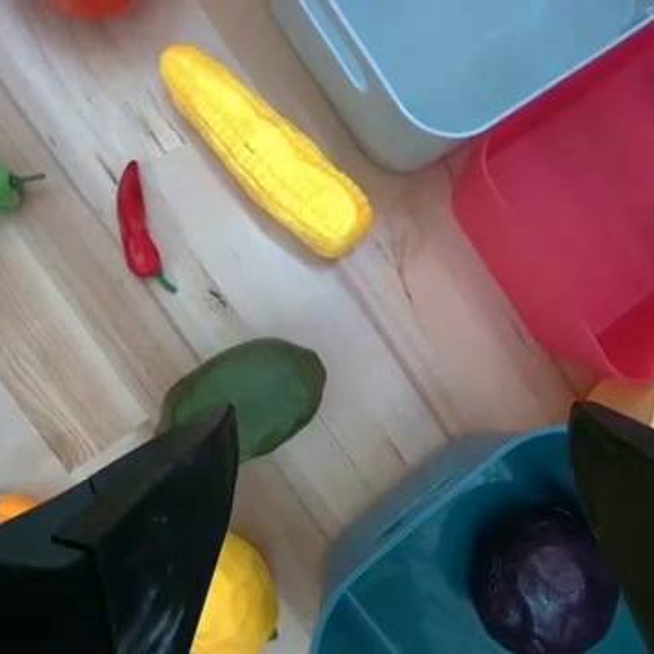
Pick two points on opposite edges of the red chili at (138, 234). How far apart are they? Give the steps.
True size ≈ 5.0 cm
Edge pixels: (121, 174), (151, 279)
Apparent size = √((151 − 121)² + (279 − 174)²) = 109 px
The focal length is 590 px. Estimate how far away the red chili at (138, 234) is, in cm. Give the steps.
Distance = focal length × true size ÷ apparent size = 590 × 5.0 ÷ 109 = 27.1 cm
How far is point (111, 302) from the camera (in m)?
0.274
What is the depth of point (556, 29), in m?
0.312
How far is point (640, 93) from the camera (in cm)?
31.9
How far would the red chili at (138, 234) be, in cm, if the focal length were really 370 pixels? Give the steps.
Distance = focal length × true size ÷ apparent size = 370 × 5.0 ÷ 109 = 17.0 cm
